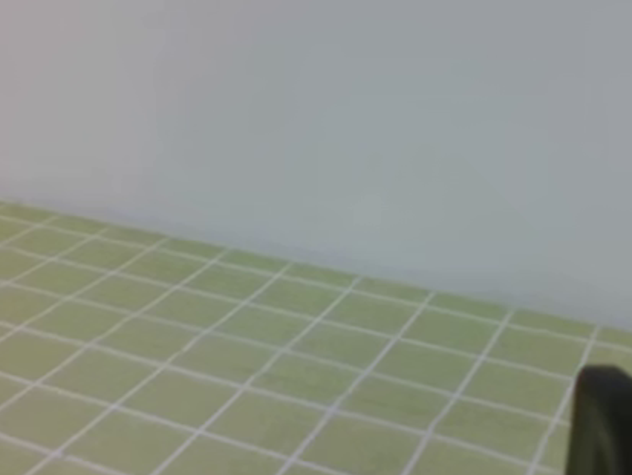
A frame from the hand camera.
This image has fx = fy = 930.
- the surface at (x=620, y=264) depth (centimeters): 50.7
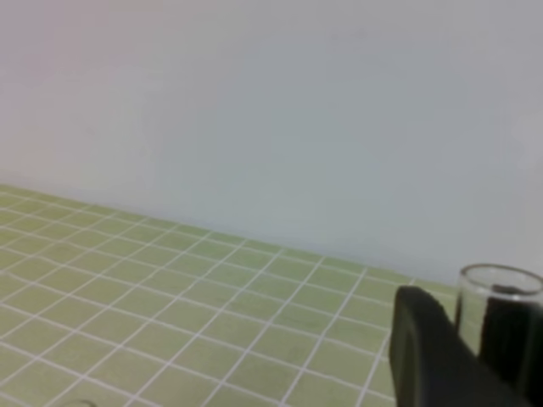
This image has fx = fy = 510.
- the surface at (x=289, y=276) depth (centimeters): 52.2
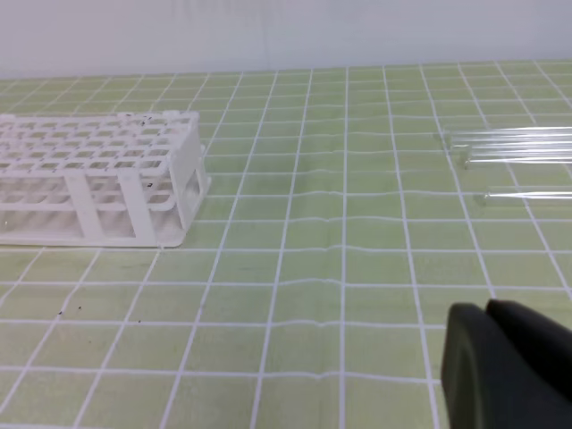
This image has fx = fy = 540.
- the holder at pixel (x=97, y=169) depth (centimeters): 38.9
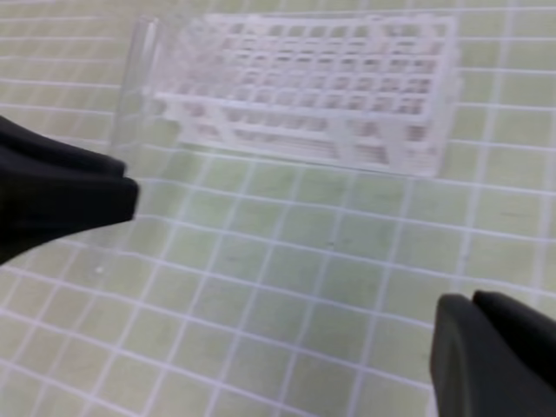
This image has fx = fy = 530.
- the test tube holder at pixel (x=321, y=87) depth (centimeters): 41.5
